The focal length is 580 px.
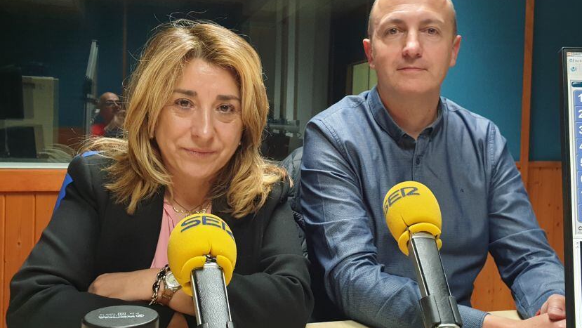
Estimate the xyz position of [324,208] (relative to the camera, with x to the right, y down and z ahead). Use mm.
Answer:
(81, 105, 1374)

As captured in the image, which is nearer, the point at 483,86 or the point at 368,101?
the point at 368,101

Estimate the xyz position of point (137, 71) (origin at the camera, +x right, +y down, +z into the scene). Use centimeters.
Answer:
(-36, -22, 139)

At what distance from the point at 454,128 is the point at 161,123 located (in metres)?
0.81

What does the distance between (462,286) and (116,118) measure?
1.93m

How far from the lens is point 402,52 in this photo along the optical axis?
157cm

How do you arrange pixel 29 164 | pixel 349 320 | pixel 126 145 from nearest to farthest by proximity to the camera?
1. pixel 349 320
2. pixel 126 145
3. pixel 29 164

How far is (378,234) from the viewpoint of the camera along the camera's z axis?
1.44m

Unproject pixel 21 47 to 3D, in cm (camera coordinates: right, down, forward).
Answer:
(-123, -54, 270)

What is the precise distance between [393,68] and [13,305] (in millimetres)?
1072

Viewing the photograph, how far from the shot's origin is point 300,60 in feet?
10.3

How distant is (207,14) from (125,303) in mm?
2174

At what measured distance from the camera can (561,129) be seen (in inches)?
28.7

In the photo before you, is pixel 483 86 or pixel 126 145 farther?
pixel 483 86

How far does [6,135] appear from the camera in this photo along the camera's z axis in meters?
2.70

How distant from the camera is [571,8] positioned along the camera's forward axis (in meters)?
3.23

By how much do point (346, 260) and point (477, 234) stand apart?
44 centimetres

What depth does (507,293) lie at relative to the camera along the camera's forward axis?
126 inches

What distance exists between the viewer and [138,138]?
136cm

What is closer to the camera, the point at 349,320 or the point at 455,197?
the point at 349,320

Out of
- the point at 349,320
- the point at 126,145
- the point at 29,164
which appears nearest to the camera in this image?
the point at 349,320

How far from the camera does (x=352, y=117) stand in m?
1.59

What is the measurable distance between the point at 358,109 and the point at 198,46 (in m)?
0.51
